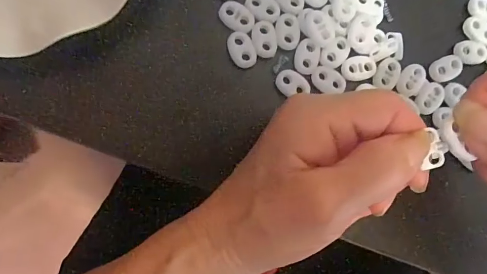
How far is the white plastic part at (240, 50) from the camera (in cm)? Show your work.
Edges: (234, 32), (248, 68)
Actual span ~ 2.3 cm
Span in the image = sqrt((248 - 234)**2 + (68 - 32)**2) = 39 px
Focal length ~ 380 px
Distance from the camera = focal length * actual span / span in the image = 380 * 2.3 / 39 = 22.4 cm
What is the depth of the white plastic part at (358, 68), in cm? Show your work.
Edges: (340, 68), (376, 68)
Actual span ~ 2.3 cm
Span in the image = 376 - 340 = 36 px
Distance from the camera = focal length * actual span / span in the image = 380 * 2.3 / 36 = 24.3 cm
